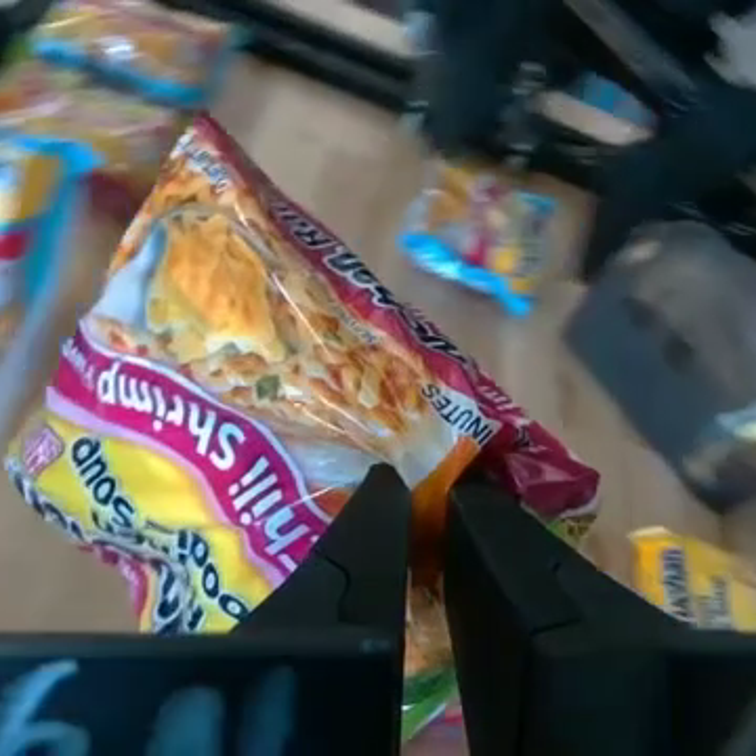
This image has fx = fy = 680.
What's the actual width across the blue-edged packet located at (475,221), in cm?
11.1 cm.
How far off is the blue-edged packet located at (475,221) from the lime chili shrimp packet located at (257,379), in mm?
427 mm.
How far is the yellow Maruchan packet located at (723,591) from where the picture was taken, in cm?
38.0 cm.
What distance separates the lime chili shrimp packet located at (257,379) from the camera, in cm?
12.0 cm.
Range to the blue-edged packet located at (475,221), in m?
0.516 m.
